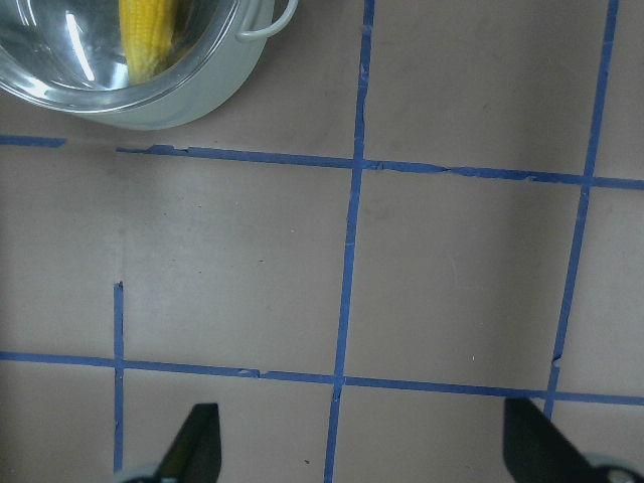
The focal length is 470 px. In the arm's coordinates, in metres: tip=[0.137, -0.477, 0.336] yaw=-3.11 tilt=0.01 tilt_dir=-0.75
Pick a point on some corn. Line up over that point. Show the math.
Corn: at (146, 20)
Where the gripper would land: (340, 266)
Error right in the image ≈ -0.154 m
Error up in the image ≈ 0.219 m
Image right, in the arm's axes = (cos(yaw), sin(yaw)) = (cos(-3.11), sin(-3.11)) = (-1.000, -0.032)
Image up, in the arm's axes = (-sin(yaw), cos(yaw)) = (0.032, -1.000)
Move = error right × image right + error up × image up = -0.154 × (-1.000, -0.032) + 0.219 × (0.032, -1.000) = (0.161, -0.214) m
New position = tip + move = (0.137, -0.477) + (0.161, -0.214) = (0.298, -0.691) m
Length of the move = √(0.161² + (-0.214)²) = 0.268 m
Lined up before moving (within 0.02 m)? 0.268 ≥ 0.02, so no
